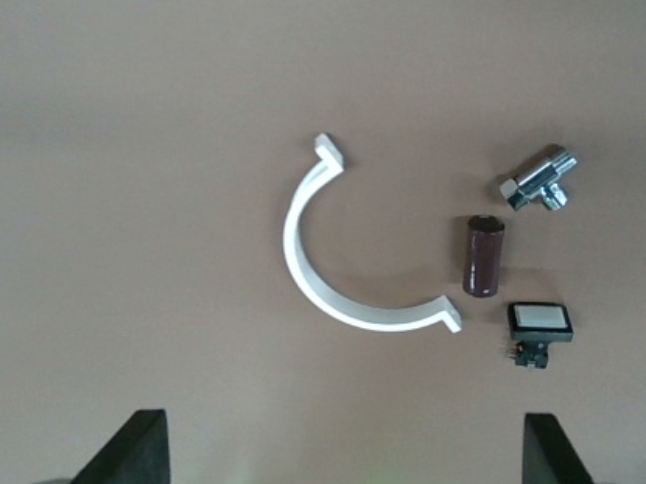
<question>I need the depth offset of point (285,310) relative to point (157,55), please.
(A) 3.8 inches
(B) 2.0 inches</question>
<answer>A</answer>
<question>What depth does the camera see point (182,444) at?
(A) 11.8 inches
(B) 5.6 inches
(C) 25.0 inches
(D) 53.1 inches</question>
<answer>C</answer>
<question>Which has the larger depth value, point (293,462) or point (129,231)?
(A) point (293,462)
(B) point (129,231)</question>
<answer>A</answer>
